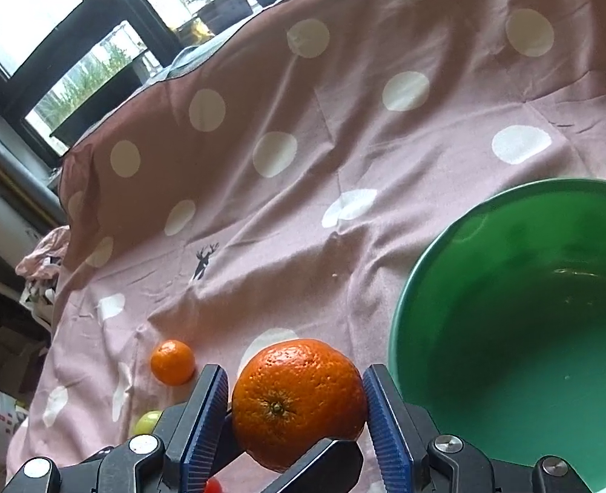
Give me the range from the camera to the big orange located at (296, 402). 98 millimeters
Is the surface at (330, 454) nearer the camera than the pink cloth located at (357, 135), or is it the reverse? the surface at (330, 454)
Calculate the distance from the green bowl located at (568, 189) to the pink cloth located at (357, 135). 307 millimeters
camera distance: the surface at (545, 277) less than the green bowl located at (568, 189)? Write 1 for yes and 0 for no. 0
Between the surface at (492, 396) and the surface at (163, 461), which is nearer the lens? the surface at (163, 461)
